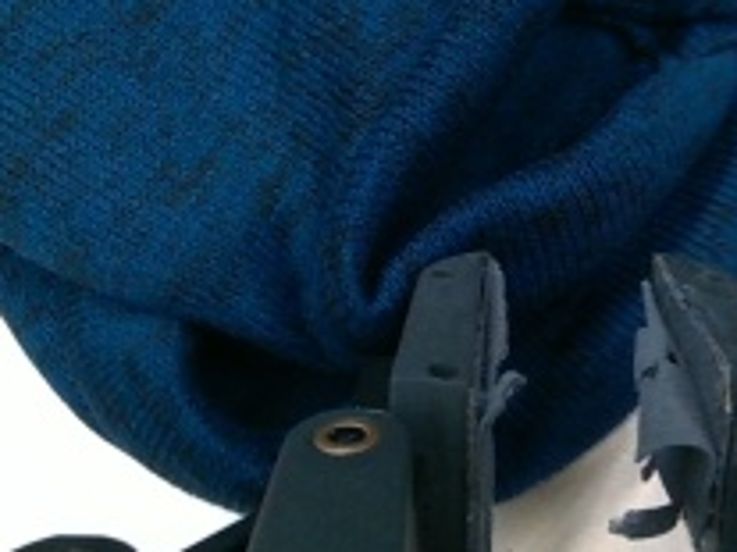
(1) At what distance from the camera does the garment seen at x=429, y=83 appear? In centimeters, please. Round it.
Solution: 13 cm
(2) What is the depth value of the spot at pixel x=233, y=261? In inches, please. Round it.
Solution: 5 in
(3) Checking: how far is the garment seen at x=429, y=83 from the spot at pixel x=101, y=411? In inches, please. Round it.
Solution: 3 in
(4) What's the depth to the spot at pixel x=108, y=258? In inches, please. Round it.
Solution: 5 in
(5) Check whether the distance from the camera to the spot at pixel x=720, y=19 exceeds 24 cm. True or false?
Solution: False
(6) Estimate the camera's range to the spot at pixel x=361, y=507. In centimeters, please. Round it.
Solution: 6 cm
